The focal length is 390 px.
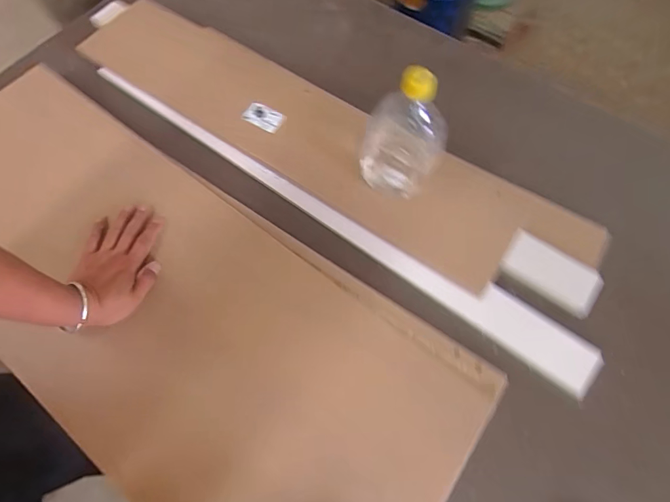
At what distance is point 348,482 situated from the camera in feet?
1.491

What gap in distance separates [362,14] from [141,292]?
2.160 feet

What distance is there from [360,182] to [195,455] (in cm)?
41.9

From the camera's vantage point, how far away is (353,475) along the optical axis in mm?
458

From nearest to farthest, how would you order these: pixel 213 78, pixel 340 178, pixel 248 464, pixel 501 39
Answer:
pixel 248 464 → pixel 340 178 → pixel 213 78 → pixel 501 39

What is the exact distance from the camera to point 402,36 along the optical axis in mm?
779

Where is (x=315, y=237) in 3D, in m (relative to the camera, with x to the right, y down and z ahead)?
(-0.030, -0.021, 0.604)

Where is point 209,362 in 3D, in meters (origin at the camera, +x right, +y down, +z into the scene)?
(-0.167, 0.148, 0.518)

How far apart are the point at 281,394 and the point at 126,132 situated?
0.499m

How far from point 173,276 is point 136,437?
20.8cm

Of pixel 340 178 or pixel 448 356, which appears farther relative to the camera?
pixel 340 178

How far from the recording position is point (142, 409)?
0.484 m

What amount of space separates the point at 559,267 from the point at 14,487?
2.520 ft

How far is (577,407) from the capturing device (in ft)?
1.630

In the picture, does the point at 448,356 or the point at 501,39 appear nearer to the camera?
the point at 448,356

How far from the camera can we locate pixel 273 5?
80.1cm

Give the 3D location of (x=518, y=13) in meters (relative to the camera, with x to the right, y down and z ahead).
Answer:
(0.736, -0.951, 1.557)

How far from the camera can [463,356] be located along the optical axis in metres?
0.521

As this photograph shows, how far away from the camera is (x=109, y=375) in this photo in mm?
498

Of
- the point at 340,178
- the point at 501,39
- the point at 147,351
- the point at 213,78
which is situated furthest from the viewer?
the point at 501,39

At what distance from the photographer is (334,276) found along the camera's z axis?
557 millimetres

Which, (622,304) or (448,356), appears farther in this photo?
(622,304)

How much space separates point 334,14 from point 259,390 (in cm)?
70.7
